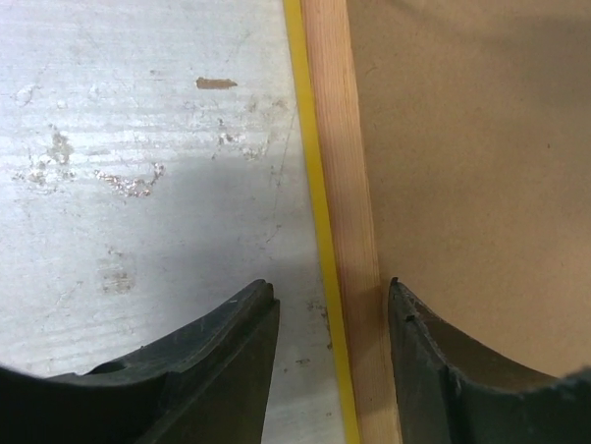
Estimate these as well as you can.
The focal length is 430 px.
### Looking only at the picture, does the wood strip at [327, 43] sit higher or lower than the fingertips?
Higher

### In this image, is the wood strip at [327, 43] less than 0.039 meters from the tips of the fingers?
No

